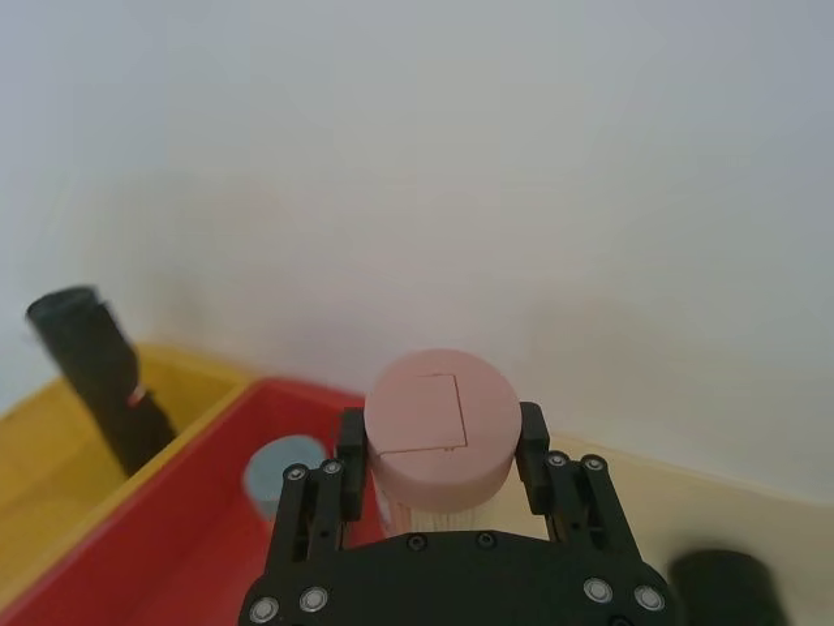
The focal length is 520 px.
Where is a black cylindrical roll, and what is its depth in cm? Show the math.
Location: (76, 326)
Edge pixels: (77, 391), (136, 356)
Span in the image = sqrt((136 - 77)^2 + (391 - 356)^2) = 69 px
True span ≈ 4.7 cm
Depth = focal length * true span / span in the image = 520 * 4.7 / 69 = 35.4 cm
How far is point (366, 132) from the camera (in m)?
0.275
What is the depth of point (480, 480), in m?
0.149
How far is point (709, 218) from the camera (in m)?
0.219
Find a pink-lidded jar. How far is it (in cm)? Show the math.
Location: (441, 410)
Edge pixels: (369, 446), (519, 433)
Span in the image = sqrt((519 - 369)^2 + (446 - 433)^2) = 151 px
True span ≈ 4.5 cm
Depth = focal length * true span / span in the image = 520 * 4.5 / 151 = 15.5 cm
